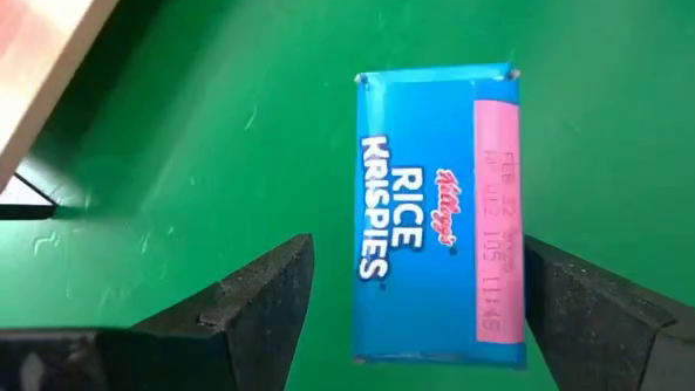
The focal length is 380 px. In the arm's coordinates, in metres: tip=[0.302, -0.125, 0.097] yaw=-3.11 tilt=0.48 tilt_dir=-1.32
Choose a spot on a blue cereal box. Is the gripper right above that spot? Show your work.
Blue cereal box: at (438, 237)
Going straight down, the gripper lands at: (413, 250)
Gap right in the picture: about 0.007 m
Gap up in the picture: about 0.004 m
Picture right, in the arm's axes = (cos(yaw), sin(yaw)) = (cos(-3.11), sin(-3.11)) = (-1.000, -0.032)
Picture up, in the arm's axes = (-sin(yaw), cos(yaw)) = (0.032, -1.000)
Move = gap right * picture right + gap up * picture up = 0.007 * (-1.000, -0.032) + 0.004 * (0.032, -1.000) = (-0.007, -0.004) m
New position = tip + move = (0.302, -0.125) + (-0.007, -0.004) = (0.295, -0.129) m
Length of the move = sqrt((-0.007)^2 + (-0.004)^2) = 0.008 m
Lined up (within 0.02 m)? 0.008 < 0.02, so yes
